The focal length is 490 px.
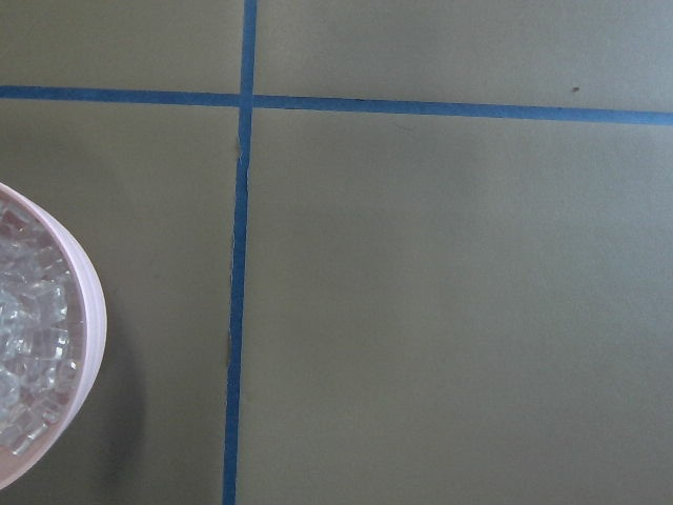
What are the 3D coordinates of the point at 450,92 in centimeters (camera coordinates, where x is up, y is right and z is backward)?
(12.6, 8.9, -38.4)

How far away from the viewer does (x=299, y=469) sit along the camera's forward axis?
0.372m

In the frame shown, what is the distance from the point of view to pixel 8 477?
0.904 ft

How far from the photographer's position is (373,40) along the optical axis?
0.384 meters

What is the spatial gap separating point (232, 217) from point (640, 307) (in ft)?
1.077

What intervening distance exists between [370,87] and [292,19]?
0.267 ft

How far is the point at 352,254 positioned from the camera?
379mm

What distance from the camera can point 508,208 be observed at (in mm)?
383

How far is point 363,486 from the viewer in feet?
1.225

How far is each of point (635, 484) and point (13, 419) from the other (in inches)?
17.89

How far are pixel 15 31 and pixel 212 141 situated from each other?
0.580 feet

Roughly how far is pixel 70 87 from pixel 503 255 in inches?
14.21

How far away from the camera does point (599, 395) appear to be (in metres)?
0.380

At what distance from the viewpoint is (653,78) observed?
0.388 m

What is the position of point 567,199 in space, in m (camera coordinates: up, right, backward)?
(0.041, 0.181, -0.384)

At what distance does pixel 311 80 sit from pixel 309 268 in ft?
0.484

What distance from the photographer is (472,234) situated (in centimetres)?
38.2

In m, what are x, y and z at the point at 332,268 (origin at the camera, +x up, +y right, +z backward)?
(-0.014, -0.004, -0.378)
